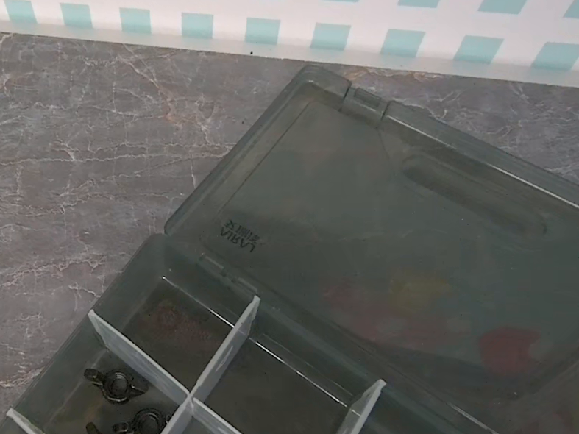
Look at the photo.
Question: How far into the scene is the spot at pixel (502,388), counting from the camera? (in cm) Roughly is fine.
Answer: The spot at pixel (502,388) sits about 34 centimeters away.

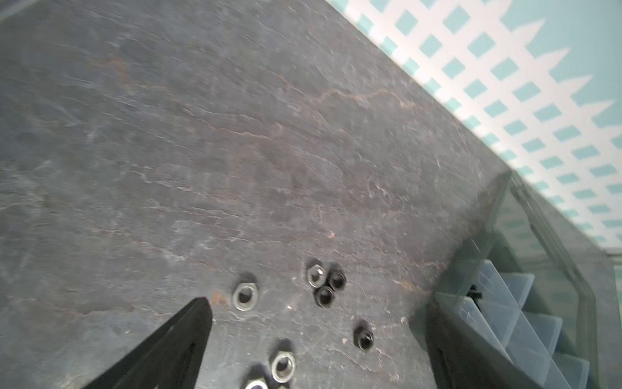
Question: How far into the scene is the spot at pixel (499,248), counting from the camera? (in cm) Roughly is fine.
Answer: The spot at pixel (499,248) sits about 33 centimeters away.

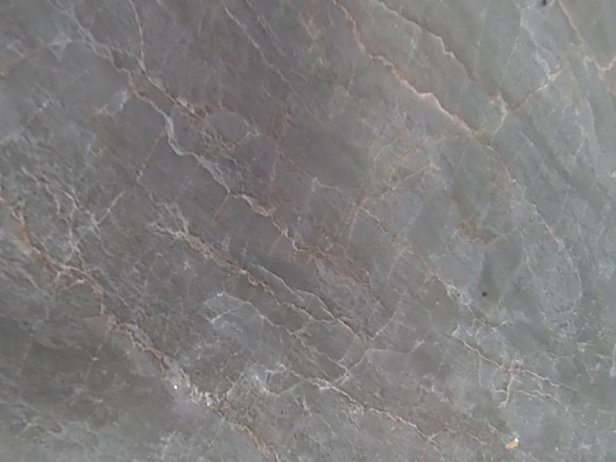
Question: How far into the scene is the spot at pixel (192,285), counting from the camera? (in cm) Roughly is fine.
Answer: The spot at pixel (192,285) sits about 15 centimeters away.

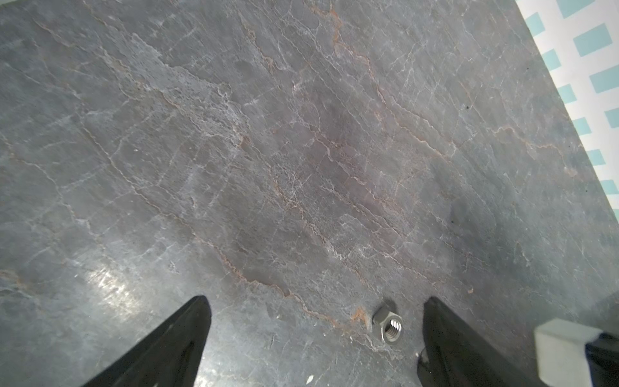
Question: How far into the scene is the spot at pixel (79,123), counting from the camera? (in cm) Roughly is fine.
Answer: The spot at pixel (79,123) sits about 13 centimeters away.

